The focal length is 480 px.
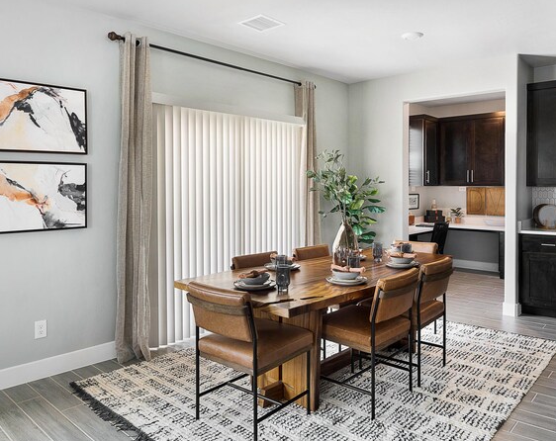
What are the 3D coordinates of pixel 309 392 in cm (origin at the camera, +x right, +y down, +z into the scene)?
(19, 105, 291)

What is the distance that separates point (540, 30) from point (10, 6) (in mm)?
4271

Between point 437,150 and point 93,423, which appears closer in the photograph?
point 93,423

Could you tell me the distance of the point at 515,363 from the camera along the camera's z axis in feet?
12.3

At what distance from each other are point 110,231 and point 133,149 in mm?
690

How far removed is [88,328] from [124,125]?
5.38 ft

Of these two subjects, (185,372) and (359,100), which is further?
(359,100)

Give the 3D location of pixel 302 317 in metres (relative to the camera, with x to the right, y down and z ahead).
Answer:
(0.16, 0.62, 3.05)

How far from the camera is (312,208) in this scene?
5.70 meters

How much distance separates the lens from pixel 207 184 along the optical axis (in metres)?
4.56

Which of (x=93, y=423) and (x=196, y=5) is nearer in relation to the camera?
(x=93, y=423)

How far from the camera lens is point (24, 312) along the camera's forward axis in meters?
3.47

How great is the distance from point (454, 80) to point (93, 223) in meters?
4.21

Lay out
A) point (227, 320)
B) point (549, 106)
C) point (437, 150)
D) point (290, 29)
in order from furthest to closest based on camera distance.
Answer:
point (437, 150), point (549, 106), point (290, 29), point (227, 320)

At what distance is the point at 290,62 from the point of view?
210 inches

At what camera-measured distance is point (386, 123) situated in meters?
6.15

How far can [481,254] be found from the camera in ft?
26.0

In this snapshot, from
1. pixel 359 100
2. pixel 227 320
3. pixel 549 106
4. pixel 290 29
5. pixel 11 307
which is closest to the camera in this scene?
pixel 227 320

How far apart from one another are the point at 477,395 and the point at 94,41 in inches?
150

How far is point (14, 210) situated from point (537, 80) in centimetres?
557

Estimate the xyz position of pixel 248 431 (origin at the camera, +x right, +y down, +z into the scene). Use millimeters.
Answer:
(-165, 1196, 2702)

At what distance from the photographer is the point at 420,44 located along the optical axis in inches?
183

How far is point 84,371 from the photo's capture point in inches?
144
